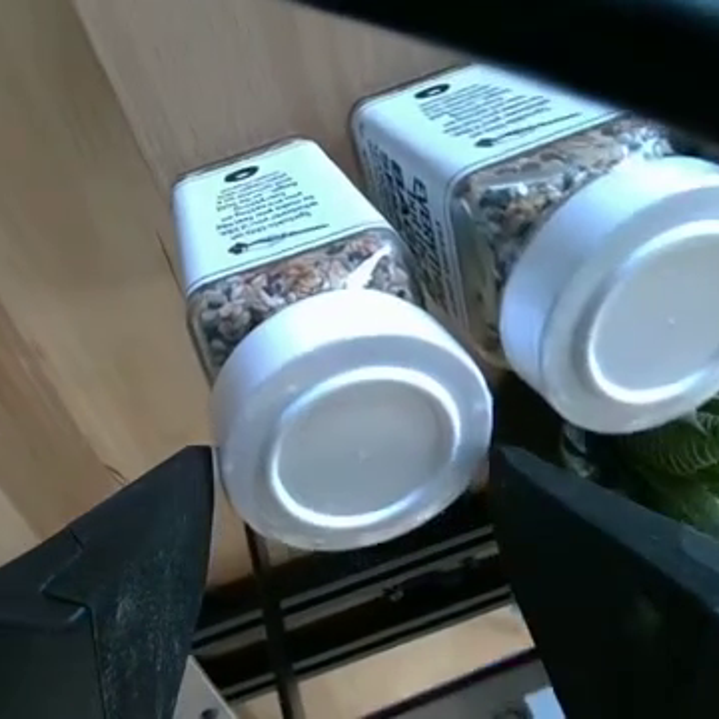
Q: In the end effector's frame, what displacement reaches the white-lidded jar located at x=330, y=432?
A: left 0.4 centimeters, then up 0.9 centimeters, then back 0.2 centimeters
